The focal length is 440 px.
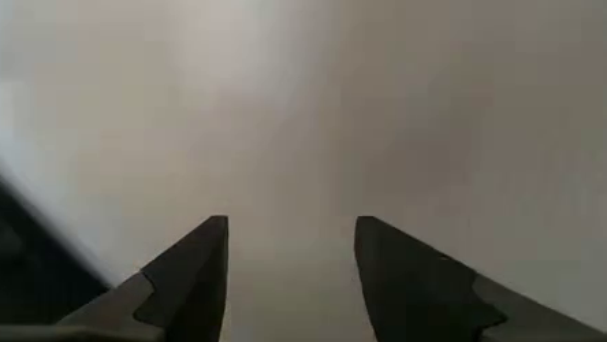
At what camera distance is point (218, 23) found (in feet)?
0.52

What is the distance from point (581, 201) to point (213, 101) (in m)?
0.11

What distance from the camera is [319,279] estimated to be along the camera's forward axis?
0.14 meters

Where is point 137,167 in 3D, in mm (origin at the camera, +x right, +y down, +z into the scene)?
(-67, -1, 171)

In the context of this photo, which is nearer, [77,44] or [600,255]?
[600,255]

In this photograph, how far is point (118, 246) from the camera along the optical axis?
0.18 m

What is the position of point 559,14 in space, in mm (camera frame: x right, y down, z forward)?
(68, -42, 123)

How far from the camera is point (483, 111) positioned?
0.13 meters

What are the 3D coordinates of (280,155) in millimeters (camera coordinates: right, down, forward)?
(-8, -5, 146)

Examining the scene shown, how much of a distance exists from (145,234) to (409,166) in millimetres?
106

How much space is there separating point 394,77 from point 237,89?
0.05 m

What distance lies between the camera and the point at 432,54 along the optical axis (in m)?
0.13

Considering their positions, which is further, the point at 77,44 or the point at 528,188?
the point at 77,44

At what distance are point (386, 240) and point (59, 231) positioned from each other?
0.16 m

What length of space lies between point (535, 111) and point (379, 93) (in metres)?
0.04

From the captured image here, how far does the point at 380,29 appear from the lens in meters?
0.14

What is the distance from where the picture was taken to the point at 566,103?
0.12m

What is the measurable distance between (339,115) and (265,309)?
67mm

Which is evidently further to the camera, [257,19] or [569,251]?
[257,19]

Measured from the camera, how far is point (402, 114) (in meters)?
0.13

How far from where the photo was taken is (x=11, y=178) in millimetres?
200
